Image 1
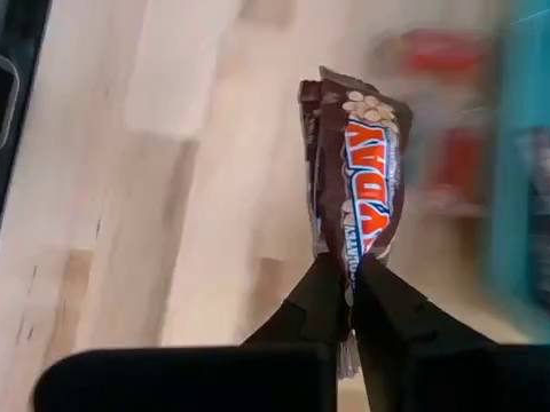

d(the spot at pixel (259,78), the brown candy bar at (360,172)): 13.3 cm.
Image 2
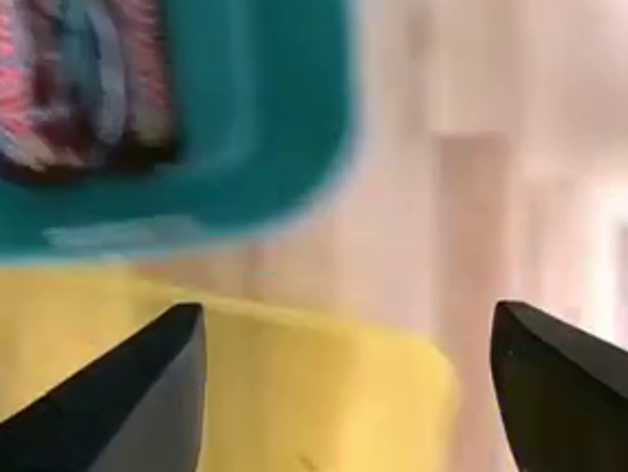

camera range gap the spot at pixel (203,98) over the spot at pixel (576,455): 19.4 cm.
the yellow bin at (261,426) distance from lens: 30.0 cm.
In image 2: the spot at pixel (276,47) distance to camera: 26.2 cm.
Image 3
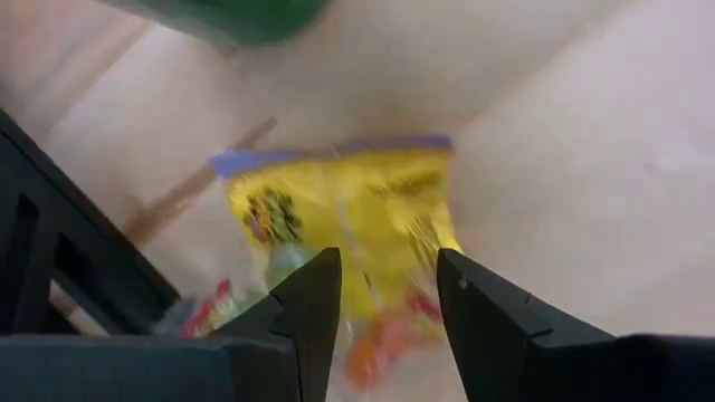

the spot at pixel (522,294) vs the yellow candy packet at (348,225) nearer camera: The spot at pixel (522,294).
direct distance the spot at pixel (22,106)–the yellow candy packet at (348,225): 13.8 cm.
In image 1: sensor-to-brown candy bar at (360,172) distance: 9.9 cm.
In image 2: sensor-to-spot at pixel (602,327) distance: 34.0 cm.
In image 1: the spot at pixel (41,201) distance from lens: 21.3 cm.
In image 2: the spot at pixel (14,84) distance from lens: 23.5 cm.
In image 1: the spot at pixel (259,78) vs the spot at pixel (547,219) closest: The spot at pixel (547,219).
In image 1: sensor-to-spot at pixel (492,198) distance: 18.9 cm.
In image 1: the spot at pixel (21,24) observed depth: 21.8 cm.
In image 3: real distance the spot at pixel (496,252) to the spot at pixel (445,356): 5.0 cm.
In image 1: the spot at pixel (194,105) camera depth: 21.2 cm.
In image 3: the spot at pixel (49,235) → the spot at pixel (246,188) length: 7.6 cm.
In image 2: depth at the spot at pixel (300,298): 30.1 cm.
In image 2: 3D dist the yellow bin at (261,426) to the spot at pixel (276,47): 15.4 cm.
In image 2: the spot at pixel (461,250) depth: 31.8 cm.
